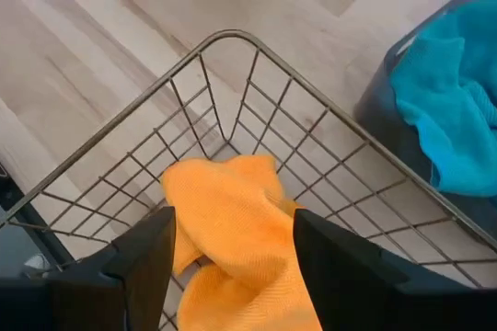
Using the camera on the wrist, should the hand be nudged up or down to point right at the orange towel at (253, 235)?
down

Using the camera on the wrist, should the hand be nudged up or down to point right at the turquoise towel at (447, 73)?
up

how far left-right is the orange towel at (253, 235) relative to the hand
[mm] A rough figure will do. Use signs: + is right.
+19

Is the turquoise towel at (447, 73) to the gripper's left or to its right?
right

